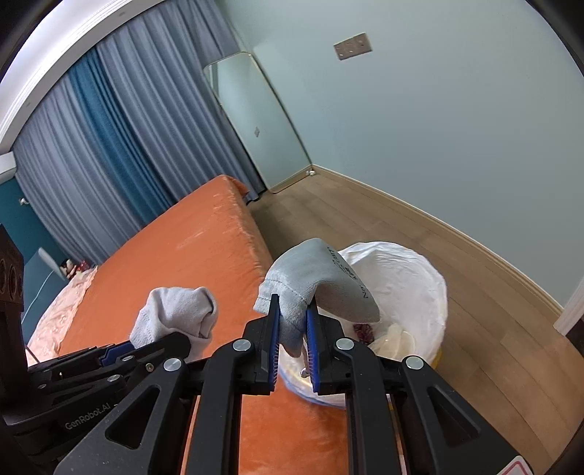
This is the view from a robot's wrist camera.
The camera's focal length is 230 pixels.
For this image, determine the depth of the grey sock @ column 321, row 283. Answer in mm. 119 millimeters from the camera.
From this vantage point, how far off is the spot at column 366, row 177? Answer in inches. It's 54.1 inches away.
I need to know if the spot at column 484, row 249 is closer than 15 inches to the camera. no
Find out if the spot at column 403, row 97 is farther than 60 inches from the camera no
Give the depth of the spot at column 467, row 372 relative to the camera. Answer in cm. Close to 48.6 centimeters.
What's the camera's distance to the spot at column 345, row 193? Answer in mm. The depth is 1590 millimeters.
